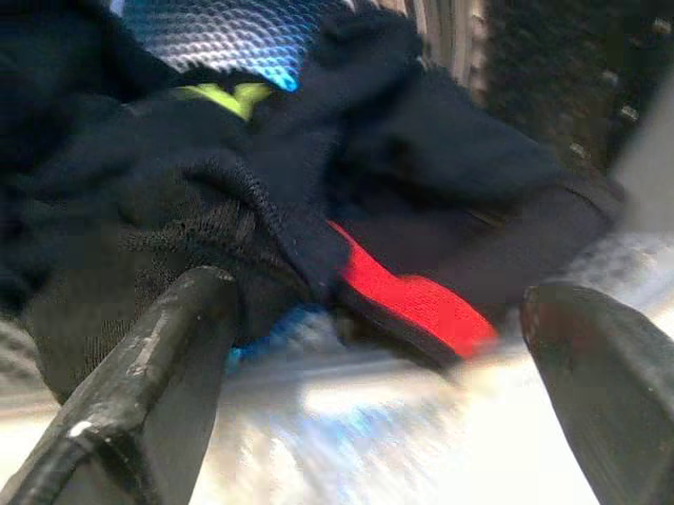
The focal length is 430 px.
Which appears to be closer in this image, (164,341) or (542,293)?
(164,341)

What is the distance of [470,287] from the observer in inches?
5.70

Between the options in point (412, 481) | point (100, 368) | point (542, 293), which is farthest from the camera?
point (412, 481)

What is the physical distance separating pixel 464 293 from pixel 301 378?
2.64 inches

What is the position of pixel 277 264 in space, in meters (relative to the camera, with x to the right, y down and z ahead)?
(-0.017, 0.003, 0.118)

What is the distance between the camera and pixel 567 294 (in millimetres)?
86

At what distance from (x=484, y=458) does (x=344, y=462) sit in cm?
5.1

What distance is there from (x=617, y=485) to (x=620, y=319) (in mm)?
27

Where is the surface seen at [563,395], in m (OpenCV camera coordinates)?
(0.045, 0.029, 0.085)

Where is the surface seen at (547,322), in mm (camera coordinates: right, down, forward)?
(44, 15, 91)

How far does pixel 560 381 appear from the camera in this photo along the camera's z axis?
0.09m

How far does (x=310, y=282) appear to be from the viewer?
0.12m

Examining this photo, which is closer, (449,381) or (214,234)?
(214,234)

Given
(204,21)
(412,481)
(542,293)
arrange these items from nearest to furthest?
1. (542,293)
2. (412,481)
3. (204,21)

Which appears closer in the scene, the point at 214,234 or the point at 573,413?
the point at 573,413

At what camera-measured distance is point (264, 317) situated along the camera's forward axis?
124mm

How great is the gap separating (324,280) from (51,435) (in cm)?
8.0

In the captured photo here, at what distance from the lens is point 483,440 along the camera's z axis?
0.15m

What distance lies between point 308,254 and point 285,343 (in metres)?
0.06

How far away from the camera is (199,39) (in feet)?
1.75

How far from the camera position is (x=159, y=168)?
11.8cm

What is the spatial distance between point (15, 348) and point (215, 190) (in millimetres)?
90

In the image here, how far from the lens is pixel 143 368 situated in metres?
0.06
